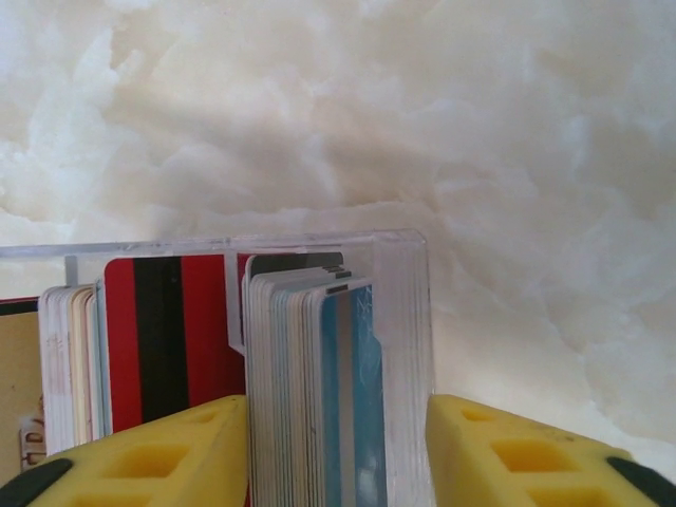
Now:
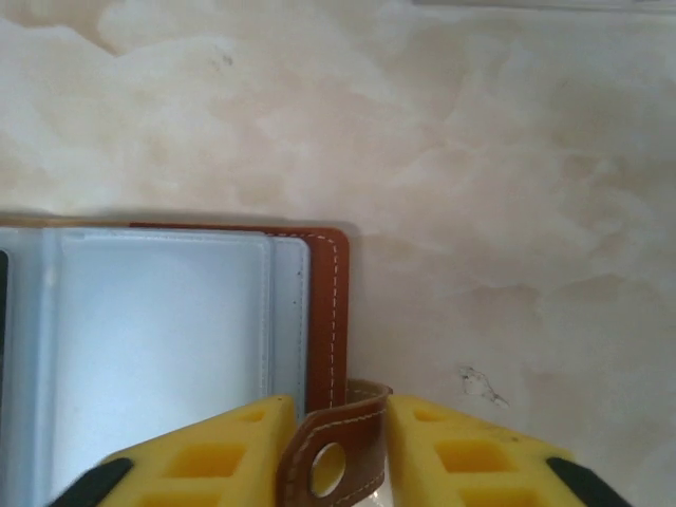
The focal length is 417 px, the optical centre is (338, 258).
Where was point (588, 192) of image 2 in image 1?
out of view
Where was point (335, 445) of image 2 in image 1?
out of view
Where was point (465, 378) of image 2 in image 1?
out of view
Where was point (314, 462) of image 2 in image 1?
out of view
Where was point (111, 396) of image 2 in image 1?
out of view
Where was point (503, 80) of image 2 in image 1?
out of view
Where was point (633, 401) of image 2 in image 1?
out of view
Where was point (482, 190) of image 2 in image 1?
out of view
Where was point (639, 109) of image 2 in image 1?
out of view
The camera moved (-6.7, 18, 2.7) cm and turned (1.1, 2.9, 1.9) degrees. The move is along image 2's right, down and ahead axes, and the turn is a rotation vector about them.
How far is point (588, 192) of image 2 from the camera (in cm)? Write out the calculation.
In image 1: out of view, so can't triangulate
Depth ~ 11.5 cm
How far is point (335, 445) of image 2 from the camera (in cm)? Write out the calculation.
In image 1: out of view, so can't triangulate
Depth ~ 8.5 cm
